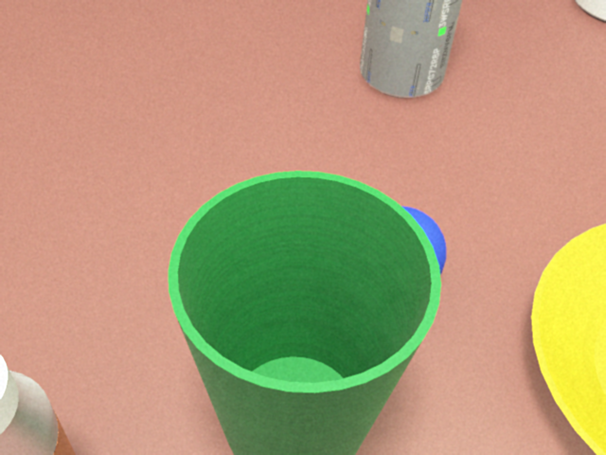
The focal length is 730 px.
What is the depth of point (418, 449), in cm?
30.4
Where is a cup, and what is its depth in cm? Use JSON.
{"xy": [302, 308], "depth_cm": 30.3}
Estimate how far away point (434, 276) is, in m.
0.230
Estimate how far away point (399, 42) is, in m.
0.412
